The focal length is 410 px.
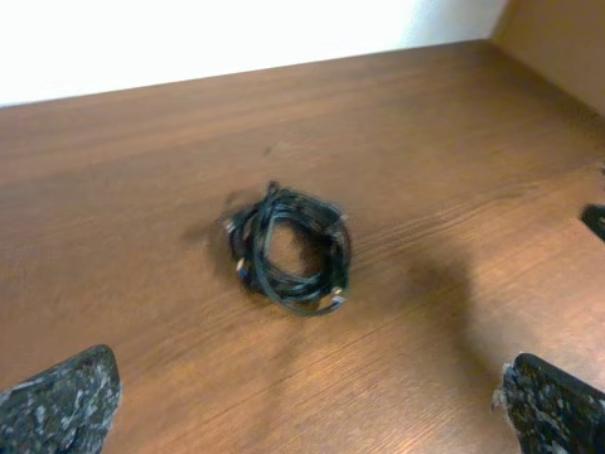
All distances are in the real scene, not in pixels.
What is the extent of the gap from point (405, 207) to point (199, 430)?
1.176 feet

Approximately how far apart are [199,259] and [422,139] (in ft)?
1.35

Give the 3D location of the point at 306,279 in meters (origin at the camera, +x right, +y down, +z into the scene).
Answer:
(0.005, 0.053, 0.413)

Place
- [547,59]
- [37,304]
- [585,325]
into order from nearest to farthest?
[37,304]
[585,325]
[547,59]

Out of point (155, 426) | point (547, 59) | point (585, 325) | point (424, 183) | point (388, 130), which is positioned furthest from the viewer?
point (547, 59)

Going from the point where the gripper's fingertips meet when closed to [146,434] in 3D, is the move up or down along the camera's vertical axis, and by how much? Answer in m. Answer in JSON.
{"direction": "down", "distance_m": 0.129}

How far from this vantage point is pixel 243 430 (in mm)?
336

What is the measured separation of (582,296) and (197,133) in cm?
54.6

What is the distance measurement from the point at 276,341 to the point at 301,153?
0.28 m

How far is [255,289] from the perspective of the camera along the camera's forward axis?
414 millimetres

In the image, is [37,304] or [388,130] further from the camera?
[388,130]

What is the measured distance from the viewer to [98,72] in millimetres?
579

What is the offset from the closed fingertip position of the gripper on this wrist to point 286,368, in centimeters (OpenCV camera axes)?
(-1.8, 9.6, 28.0)

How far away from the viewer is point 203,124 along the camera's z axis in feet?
1.92

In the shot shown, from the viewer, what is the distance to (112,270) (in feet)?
1.35

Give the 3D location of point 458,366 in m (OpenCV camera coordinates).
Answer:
(0.157, 0.140, 0.403)

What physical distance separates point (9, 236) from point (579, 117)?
3.181ft

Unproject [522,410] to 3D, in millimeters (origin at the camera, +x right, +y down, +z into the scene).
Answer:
(49, 41, 89)

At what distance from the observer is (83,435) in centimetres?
8.4

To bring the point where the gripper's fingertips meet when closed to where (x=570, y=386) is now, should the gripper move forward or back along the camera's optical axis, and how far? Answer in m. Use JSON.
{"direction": "back", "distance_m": 0.021}

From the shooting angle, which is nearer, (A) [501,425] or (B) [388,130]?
(A) [501,425]

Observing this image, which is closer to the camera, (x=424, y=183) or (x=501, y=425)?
(x=501, y=425)

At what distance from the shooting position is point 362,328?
414 mm

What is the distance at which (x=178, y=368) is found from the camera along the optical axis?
0.36 metres

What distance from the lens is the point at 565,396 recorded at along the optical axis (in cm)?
7.4

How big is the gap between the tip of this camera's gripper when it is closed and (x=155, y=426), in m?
0.29

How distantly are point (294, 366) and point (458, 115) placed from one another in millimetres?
557
